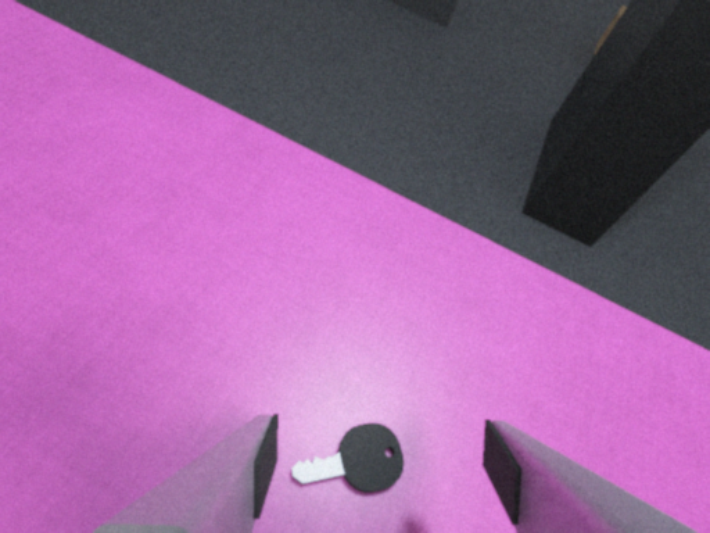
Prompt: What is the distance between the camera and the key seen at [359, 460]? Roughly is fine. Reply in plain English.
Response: Roughly 0.19 meters.

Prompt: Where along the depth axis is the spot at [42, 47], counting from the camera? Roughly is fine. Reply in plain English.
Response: The spot at [42, 47] sits about 0.29 meters away.

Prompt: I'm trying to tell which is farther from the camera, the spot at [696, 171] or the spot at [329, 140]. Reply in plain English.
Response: The spot at [696, 171] is further away.

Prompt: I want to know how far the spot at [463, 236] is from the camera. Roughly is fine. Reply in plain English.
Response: About 0.27 meters from the camera.

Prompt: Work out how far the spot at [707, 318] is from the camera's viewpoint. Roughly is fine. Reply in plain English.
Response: I'd say 1.57 meters.

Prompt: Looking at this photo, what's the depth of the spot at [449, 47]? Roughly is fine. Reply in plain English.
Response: Estimated at 2.23 meters.

